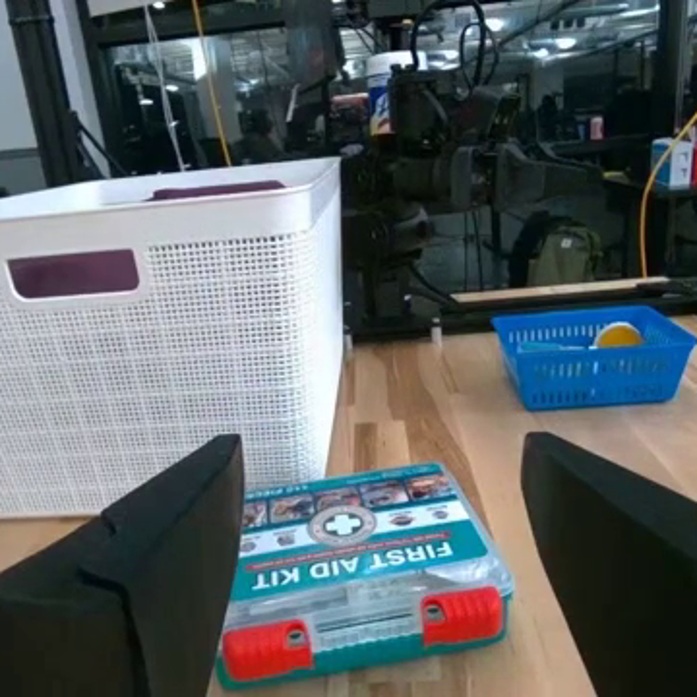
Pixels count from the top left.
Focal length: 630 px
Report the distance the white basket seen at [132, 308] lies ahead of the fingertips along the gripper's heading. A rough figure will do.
Still 27 centimeters.
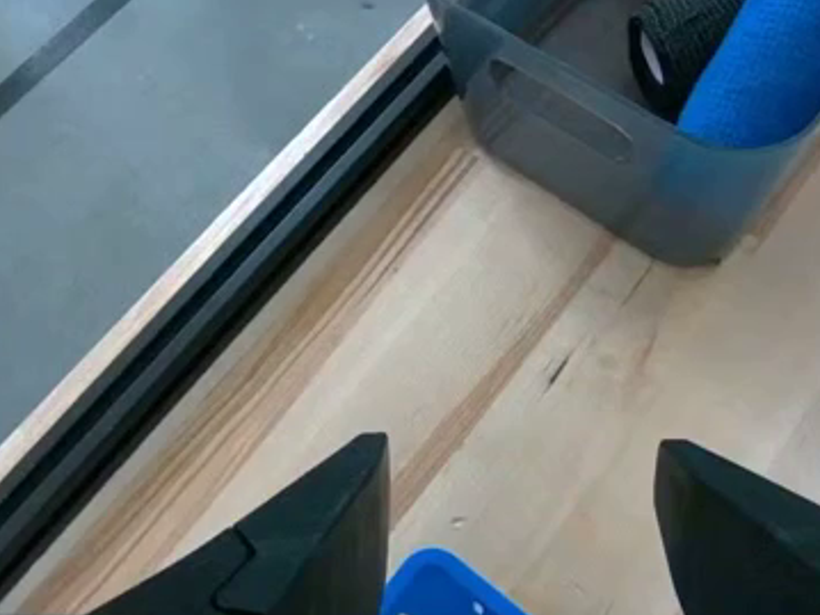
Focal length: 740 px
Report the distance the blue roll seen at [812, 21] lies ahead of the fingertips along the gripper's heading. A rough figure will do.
Still 16 centimeters.
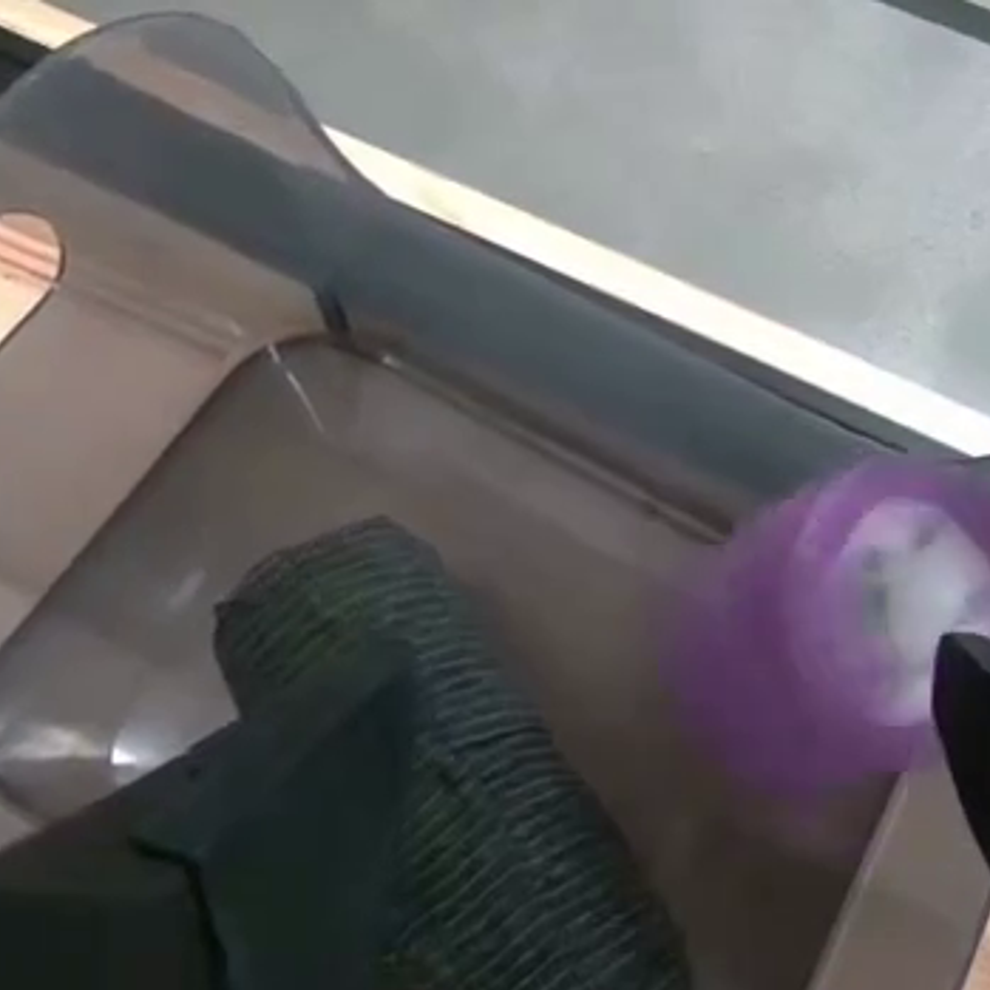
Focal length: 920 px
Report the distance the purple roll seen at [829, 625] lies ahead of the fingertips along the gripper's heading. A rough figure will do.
Still 3 centimeters.
